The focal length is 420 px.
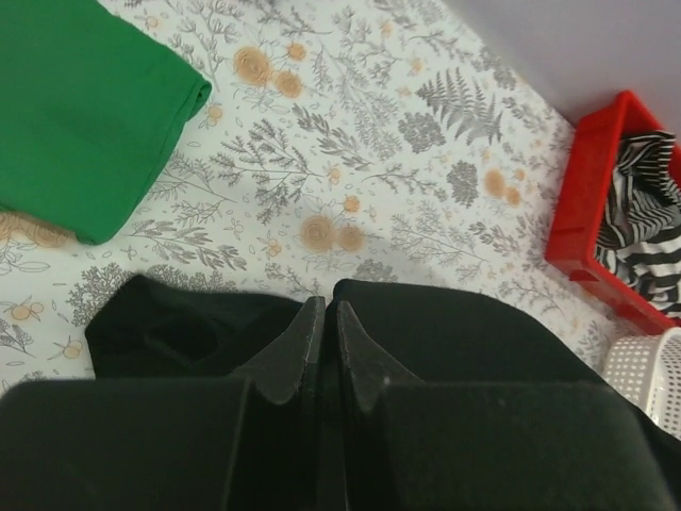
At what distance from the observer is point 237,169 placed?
40.7 centimetres

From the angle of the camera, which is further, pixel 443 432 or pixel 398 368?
pixel 398 368

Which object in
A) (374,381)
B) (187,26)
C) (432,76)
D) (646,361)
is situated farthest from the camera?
(646,361)

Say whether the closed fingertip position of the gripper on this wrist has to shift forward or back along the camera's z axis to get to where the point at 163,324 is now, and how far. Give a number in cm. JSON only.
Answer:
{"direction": "forward", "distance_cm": 20.2}

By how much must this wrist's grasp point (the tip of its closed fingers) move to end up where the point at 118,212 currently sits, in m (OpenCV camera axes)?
(-0.172, -0.056, 0.188)

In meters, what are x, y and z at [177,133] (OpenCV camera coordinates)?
(-0.134, -0.108, 0.358)

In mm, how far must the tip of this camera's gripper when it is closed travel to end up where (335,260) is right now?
304

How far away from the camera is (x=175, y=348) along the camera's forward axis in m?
0.350

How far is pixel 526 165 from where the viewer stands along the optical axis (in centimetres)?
61.3

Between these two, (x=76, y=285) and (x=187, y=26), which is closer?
(x=76, y=285)

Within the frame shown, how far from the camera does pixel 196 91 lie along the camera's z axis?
0.353 meters

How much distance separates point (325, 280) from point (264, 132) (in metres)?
0.164

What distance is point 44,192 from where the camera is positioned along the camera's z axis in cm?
30.9

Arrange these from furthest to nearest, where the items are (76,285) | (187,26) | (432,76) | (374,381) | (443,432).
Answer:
(432,76) → (187,26) → (76,285) → (374,381) → (443,432)

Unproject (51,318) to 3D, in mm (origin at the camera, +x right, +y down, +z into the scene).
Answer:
(-223, 47, 328)

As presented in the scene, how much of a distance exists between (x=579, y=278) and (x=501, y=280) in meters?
0.143

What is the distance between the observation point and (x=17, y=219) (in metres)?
0.321

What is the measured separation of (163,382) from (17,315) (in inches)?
14.42

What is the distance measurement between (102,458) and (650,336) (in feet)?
2.614

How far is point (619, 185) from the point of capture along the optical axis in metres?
0.657

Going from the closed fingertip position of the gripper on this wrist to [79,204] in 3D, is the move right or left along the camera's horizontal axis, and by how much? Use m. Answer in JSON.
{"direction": "left", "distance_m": 0.194}

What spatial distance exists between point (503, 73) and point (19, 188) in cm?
60.4

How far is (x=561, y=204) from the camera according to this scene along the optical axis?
63.3cm

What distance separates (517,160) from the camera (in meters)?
0.606

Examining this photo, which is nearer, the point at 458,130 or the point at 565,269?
the point at 458,130

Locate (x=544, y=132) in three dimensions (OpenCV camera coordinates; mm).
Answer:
(327, -195, 638)

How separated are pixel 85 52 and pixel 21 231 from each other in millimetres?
152
